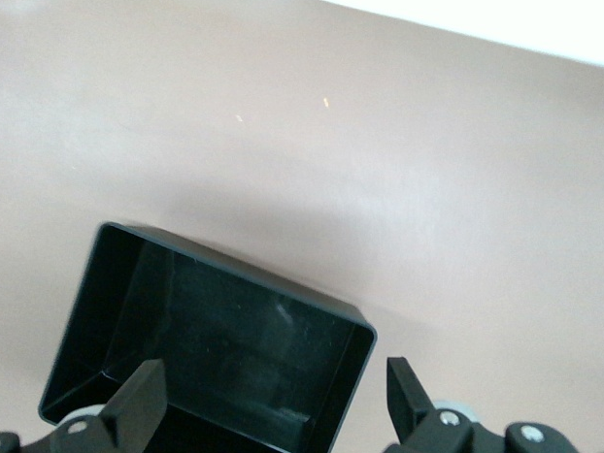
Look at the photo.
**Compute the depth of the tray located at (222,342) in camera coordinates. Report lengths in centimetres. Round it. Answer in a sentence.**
As far as I can tell, the tray located at (222,342) is 51 centimetres from the camera.

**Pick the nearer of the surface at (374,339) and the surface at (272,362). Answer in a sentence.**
Looking at the surface at (374,339) and the surface at (272,362), the camera sits closer to the surface at (374,339).

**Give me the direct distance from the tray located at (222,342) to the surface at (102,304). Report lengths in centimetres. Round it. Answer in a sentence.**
Measured point to point, the tray located at (222,342) and the surface at (102,304) are 16 centimetres apart.

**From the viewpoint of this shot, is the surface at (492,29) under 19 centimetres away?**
No.

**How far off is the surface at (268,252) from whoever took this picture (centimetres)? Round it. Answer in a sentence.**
The distance from the camera to the surface at (268,252) is 50 centimetres.

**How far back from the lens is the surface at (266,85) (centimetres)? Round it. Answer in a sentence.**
The z-distance from the camera to the surface at (266,85) is 49 centimetres.

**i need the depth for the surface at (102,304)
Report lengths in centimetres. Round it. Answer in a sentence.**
Relative to the camera, the surface at (102,304) sits at a depth of 47 centimetres.

